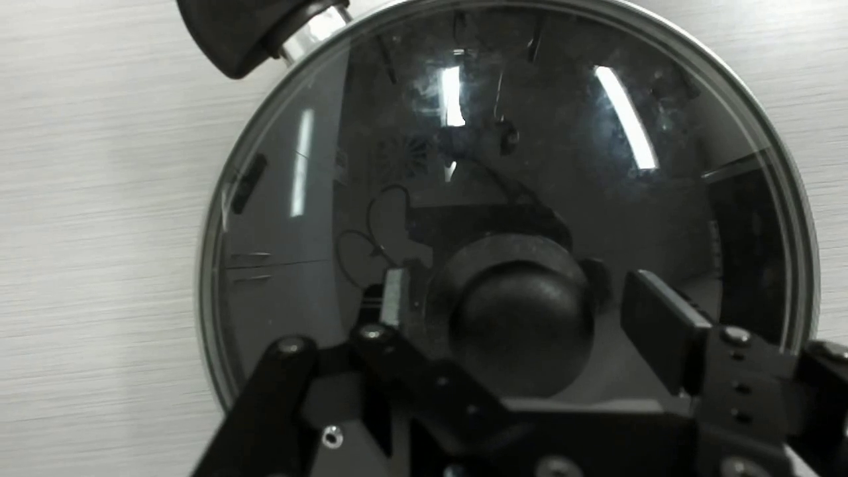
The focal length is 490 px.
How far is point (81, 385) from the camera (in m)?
0.326
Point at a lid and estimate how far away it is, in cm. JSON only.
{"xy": [530, 166], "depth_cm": 19.9}
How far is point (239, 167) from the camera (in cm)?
20.4
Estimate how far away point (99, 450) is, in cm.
33.2
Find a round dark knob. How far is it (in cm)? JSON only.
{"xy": [523, 331], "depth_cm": 16.7}
